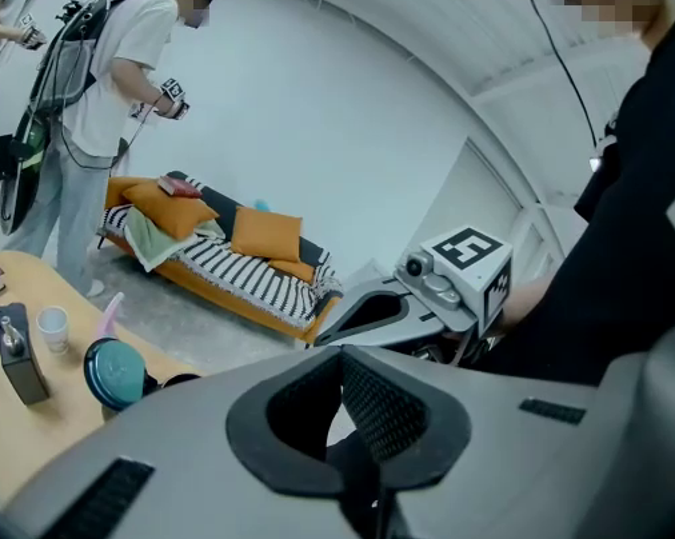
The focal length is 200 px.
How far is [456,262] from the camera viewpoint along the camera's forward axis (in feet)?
0.561

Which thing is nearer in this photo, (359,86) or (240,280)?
(240,280)

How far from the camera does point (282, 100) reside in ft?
4.274

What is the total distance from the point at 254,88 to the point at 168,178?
3.317 feet

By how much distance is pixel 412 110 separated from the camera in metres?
1.489

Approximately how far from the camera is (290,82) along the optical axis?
124.9 centimetres

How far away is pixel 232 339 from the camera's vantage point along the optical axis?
1180mm

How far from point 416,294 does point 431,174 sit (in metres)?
2.020

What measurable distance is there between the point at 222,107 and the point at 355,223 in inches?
61.00

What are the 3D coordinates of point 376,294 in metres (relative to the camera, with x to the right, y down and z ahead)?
(0.040, 0.025, 0.201)

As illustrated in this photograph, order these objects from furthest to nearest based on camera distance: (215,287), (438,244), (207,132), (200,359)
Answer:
(207,132)
(215,287)
(200,359)
(438,244)

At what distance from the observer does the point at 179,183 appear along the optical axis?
1.054 m

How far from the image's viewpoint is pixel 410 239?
1950 mm

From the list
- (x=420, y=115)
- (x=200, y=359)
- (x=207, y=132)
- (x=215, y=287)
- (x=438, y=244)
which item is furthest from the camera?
(x=420, y=115)

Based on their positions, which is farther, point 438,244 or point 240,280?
point 240,280

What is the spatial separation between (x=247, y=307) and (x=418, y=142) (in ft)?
6.538

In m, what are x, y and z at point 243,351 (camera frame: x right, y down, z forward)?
(-0.581, 0.516, 1.154)

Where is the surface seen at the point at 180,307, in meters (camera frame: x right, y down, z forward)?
(-1.007, 0.260, 1.110)

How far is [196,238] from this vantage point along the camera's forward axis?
1.133 metres

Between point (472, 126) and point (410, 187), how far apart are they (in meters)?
1.102

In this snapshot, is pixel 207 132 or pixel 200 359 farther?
pixel 207 132

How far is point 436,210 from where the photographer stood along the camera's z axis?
1984 mm

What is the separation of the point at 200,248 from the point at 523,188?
11.792 ft
